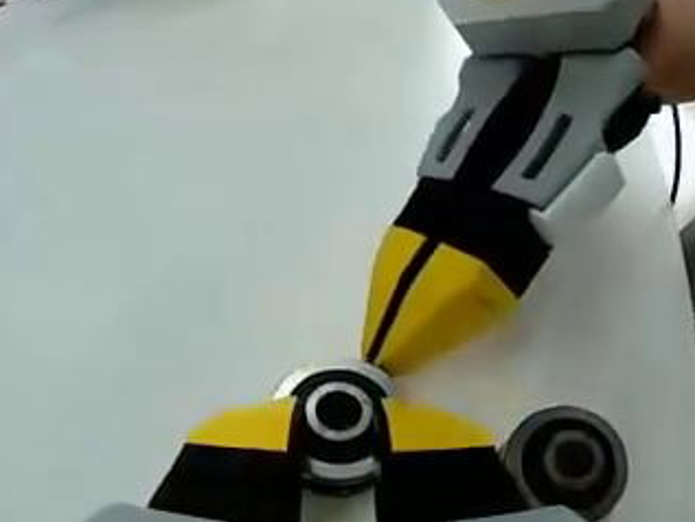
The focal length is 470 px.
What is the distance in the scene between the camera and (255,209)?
0.227 meters

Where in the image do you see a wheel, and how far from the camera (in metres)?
(338, 417), 0.131 metres

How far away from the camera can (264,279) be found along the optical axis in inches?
7.67

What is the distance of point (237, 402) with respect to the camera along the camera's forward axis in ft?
0.503

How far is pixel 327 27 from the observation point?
0.443 m

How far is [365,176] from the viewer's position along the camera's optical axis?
0.249 metres

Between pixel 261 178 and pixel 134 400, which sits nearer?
pixel 134 400

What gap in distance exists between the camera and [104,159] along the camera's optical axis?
0.848 feet

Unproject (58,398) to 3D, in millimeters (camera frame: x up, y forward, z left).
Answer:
(-56, 146, 108)

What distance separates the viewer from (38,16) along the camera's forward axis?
56.5cm

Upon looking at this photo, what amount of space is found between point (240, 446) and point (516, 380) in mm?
109

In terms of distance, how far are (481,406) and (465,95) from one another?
0.123 m

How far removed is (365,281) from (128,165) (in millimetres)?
164

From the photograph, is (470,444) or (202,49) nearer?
(470,444)

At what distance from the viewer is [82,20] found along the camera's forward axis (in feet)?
1.674

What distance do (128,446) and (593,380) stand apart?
6.66 inches

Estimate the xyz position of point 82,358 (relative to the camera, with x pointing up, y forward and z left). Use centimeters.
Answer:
(-4.2, 16.0, 10.4)

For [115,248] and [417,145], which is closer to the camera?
[115,248]
